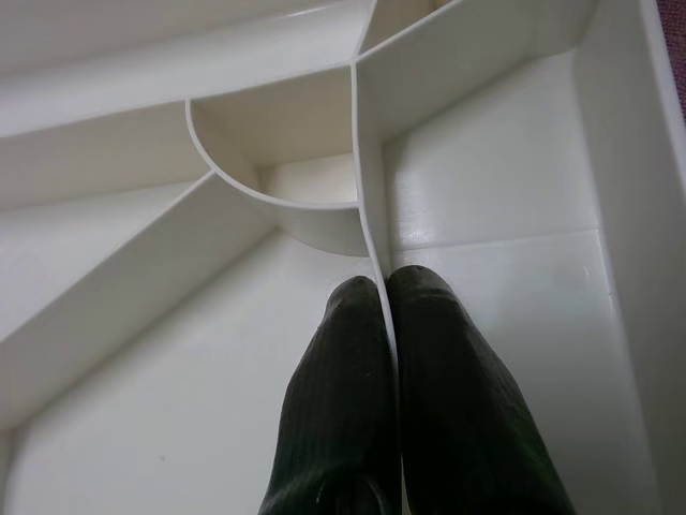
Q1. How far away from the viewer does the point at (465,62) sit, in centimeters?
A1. approx. 11.7 centimeters

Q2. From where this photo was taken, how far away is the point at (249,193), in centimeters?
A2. approx. 10.7 centimeters

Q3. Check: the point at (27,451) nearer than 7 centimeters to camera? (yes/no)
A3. no

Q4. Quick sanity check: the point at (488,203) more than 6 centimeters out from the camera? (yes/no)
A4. yes

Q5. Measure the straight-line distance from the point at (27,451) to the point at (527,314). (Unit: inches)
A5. approx. 6.8 inches

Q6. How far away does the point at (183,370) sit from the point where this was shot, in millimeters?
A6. approx. 137 millimeters

